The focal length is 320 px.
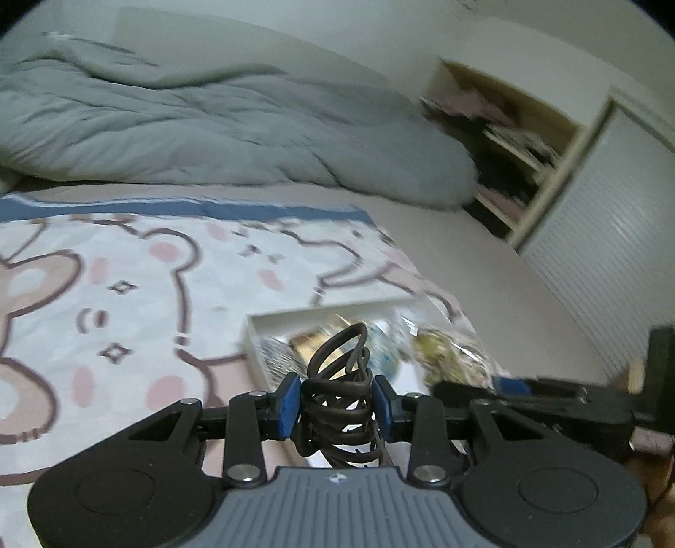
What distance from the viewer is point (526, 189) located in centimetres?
117.2

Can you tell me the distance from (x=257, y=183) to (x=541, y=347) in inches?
32.61

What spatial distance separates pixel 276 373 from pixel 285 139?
63.3 centimetres

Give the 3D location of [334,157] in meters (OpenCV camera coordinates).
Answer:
(-0.009, -0.412, 0.797)

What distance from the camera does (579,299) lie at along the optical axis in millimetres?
928

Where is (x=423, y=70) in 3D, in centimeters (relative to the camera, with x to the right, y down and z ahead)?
(42.6, -117.8, 118.8)

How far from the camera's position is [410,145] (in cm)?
103.9

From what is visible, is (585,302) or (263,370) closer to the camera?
(263,370)

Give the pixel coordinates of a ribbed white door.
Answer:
(608, 236)

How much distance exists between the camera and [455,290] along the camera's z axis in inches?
27.71

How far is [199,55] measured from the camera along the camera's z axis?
0.730m

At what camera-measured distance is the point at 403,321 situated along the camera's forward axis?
18.07 inches

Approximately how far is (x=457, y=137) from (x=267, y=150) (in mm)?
1017

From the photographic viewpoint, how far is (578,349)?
80.5 centimetres

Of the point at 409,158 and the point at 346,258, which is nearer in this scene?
the point at 346,258

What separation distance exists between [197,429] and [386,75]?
5.114ft

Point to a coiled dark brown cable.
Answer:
[340, 396]

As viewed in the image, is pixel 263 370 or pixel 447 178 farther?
pixel 447 178

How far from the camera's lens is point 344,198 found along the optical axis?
81.8 centimetres
